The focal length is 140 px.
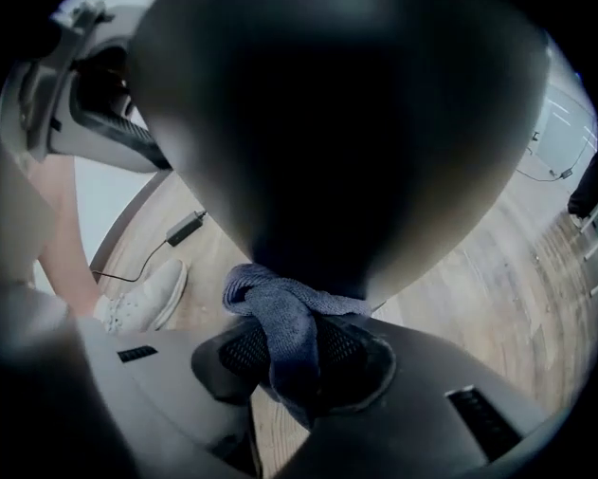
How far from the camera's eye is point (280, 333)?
0.071 meters

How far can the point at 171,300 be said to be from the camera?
0.221 m

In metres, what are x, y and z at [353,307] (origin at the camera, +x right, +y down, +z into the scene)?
(0.038, 0.047, 0.090)

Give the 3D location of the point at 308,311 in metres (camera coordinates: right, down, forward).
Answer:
(0.006, 0.044, 0.082)

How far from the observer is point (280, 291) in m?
0.078

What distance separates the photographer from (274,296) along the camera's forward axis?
7.6cm

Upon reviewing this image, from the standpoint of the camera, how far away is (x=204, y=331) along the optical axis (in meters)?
0.056

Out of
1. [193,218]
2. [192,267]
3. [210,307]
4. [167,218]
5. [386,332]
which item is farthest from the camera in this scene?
[167,218]

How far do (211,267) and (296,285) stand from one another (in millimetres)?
273

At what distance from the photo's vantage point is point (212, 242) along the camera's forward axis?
0.323 metres

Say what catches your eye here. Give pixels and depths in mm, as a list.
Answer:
- bunched blue-grey cloth (280, 304): 75 mm

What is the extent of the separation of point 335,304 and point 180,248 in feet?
1.418

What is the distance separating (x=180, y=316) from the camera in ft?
0.714

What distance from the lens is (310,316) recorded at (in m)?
0.083

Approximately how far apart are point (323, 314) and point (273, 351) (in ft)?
0.124

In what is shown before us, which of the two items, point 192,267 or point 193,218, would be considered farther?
point 193,218

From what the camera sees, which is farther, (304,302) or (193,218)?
(193,218)

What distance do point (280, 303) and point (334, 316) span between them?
0.036 meters
